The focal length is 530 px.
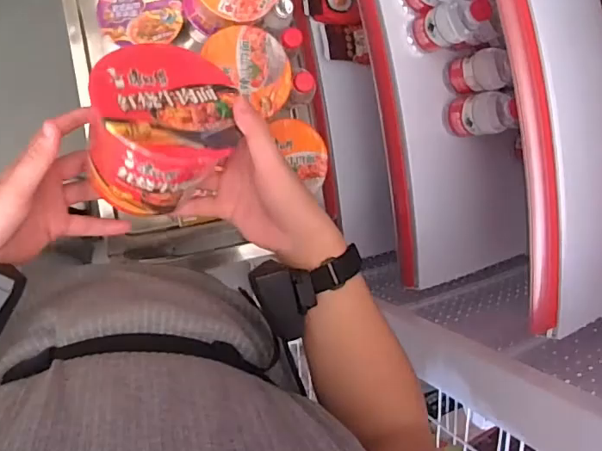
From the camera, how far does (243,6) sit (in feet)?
2.272

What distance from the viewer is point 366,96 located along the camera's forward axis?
3.638 ft

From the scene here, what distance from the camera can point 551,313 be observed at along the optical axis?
1.865 feet

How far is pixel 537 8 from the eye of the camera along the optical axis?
1.694 ft

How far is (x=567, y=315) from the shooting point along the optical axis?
565 mm

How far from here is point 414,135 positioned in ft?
2.705

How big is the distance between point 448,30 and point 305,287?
0.512 meters

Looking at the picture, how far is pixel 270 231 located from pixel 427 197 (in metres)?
0.436

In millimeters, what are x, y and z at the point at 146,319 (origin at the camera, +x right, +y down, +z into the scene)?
(-133, 85, 451)

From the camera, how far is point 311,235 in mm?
467

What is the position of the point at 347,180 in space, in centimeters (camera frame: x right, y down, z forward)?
(9.9, -9.1, 112.1)

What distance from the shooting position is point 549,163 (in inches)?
21.34

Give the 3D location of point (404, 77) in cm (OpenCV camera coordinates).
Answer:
(17.6, -22.5, 81.9)

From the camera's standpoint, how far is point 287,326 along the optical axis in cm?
47.0
